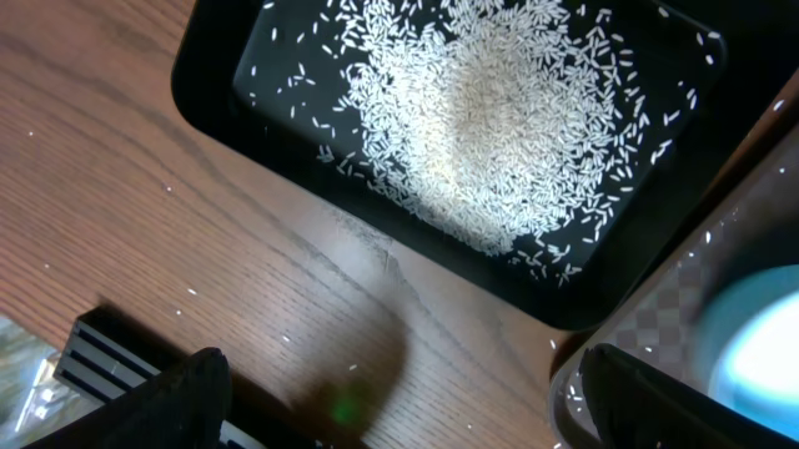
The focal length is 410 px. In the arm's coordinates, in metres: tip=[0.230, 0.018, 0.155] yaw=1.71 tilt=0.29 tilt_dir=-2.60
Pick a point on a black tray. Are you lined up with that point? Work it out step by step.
Black tray: at (229, 33)
Going straight down, the gripper lands at: (431, 230)
Error right in the image ≈ -0.119 m
Error up in the image ≈ 0.115 m
Image right, in the arm's axes = (cos(yaw), sin(yaw)) = (cos(1.71), sin(1.71)) = (-0.139, 0.990)
Image up, in the arm's axes = (-sin(yaw), cos(yaw)) = (-0.990, -0.139)
Move = error right × image right + error up × image up = -0.119 × (-0.139, 0.990) + 0.115 × (-0.990, -0.139) = (-0.097, -0.134) m
New position = tip + move = (0.230, 0.018) + (-0.097, -0.134) = (0.133, -0.116) m
Distance to move = √((-0.097)² + (-0.134)²) = 0.165 m
Lined up (within 0.02 m)? 0.165 ≥ 0.02, so no
